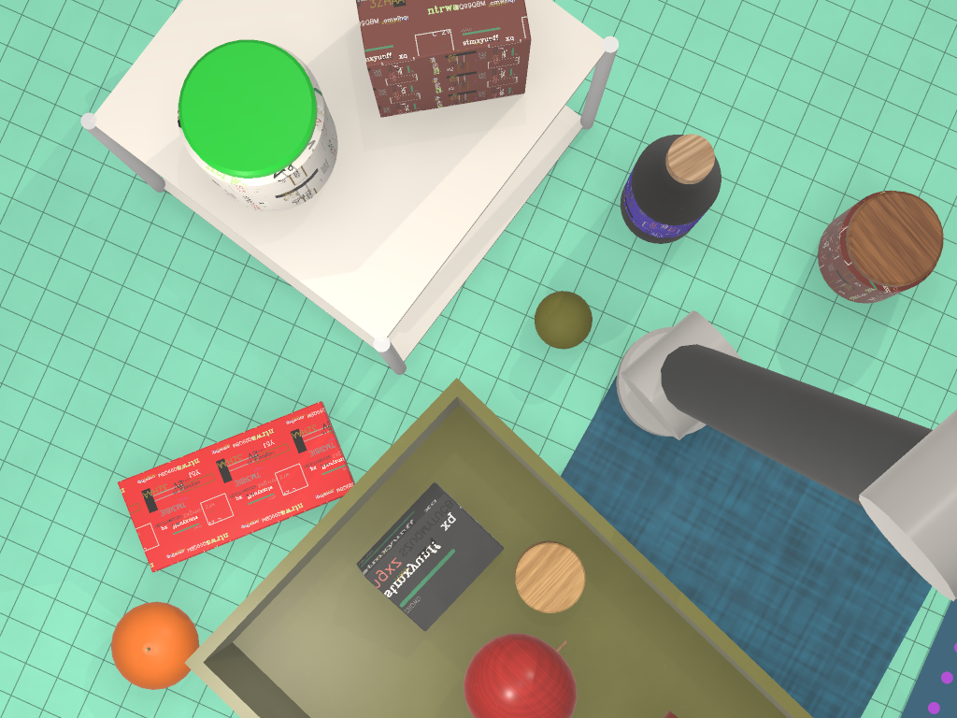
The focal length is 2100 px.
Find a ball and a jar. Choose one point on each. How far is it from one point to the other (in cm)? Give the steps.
Ball: pixel (563, 320), depth ≈ 152.4 cm
Jar: pixel (880, 247), depth ≈ 144.6 cm
Difference in the image plane ≈ 22.1 cm
Depth difference = 152.4 - 144.6 = 7.8 cm
Straight-line distance = sqrt(difference in the image plane^2 + depth difference^2) = sqrt(22.1^2 + 7.8^2) = 23.4 cm
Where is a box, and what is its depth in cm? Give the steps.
Position in the image: (429, 556)
Edge pixels: (389, 599), (469, 515)
Span in the image = sqrt((469 - 389)^2 + (599 - 515)^2) = 116 px
Physical span ≈ 8.3 cm
Depth = focal length * physical span / span in the image = 2100 * 8.3 / 116 = 150.3 cm
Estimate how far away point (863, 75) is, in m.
1.577
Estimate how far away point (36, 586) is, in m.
1.556
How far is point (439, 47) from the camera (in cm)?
112.5
